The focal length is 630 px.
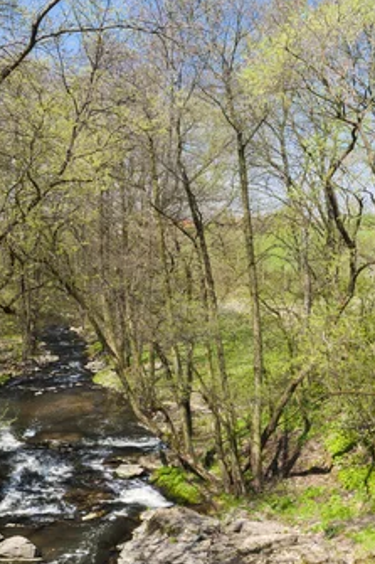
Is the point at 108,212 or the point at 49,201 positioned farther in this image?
the point at 108,212

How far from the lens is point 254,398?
47.3 feet

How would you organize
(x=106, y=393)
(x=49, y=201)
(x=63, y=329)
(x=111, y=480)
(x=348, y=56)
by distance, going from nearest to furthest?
1. (x=348, y=56)
2. (x=49, y=201)
3. (x=111, y=480)
4. (x=106, y=393)
5. (x=63, y=329)

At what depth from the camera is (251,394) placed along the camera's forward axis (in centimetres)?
1476

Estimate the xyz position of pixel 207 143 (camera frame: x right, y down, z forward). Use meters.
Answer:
(0.54, -3.74, 16.97)

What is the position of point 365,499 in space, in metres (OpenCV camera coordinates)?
(3.26, 3.97, 12.40)

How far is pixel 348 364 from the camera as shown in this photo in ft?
41.1

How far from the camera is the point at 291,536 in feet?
38.7

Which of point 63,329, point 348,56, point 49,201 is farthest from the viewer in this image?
point 63,329

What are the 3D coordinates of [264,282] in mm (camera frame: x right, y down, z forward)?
(2358, -30, 19866)

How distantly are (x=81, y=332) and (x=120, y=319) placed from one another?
18.9 meters

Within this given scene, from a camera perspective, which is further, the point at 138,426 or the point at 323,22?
the point at 138,426

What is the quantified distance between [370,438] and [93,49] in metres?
10.3

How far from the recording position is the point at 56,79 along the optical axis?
13848mm

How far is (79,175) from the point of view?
1284 cm

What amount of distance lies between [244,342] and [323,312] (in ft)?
27.0

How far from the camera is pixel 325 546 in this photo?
1130 cm

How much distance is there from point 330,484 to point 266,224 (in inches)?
384

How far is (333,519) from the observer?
1212 cm

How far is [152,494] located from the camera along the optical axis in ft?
51.2

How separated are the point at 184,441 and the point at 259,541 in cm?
554

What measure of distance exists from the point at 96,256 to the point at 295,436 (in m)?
8.35
